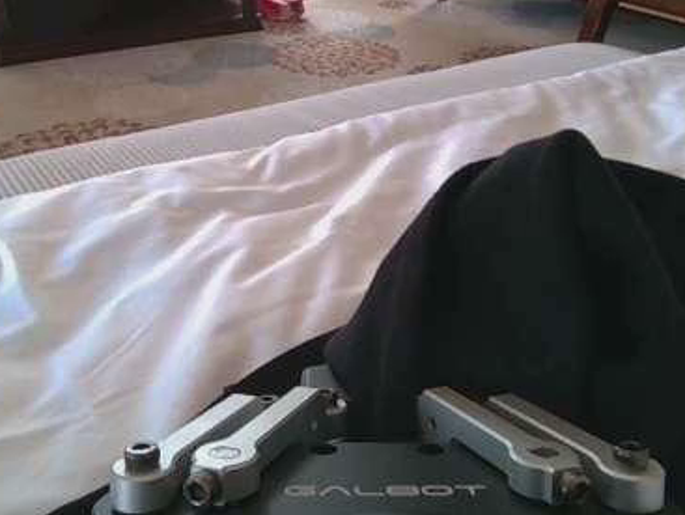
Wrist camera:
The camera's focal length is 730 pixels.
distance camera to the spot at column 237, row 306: 446 millimetres
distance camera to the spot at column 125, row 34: 3046 millimetres
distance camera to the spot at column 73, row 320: 442 millimetres
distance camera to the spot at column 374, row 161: 655 millimetres
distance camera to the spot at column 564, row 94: 822 millimetres
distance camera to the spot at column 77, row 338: 427 millimetres
